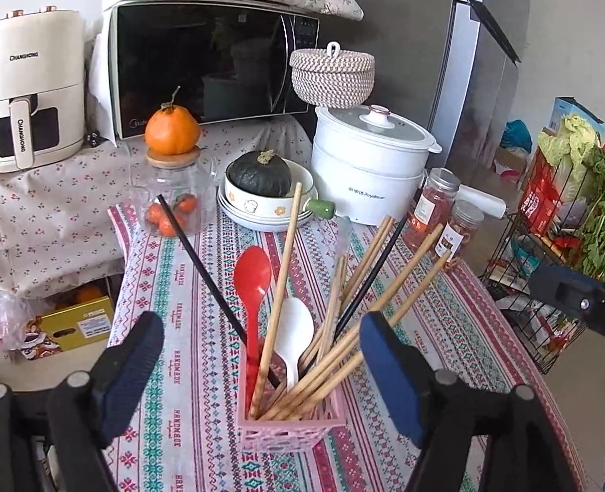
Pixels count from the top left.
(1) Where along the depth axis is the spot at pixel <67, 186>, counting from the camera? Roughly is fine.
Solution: 433mm.
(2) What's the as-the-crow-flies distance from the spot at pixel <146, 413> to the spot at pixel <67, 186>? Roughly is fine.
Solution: 434mm.
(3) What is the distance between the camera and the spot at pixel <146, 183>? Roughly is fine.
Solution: 396mm.
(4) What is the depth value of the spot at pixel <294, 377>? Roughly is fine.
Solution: 224mm.
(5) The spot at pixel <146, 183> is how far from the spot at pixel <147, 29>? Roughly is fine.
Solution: 258mm.
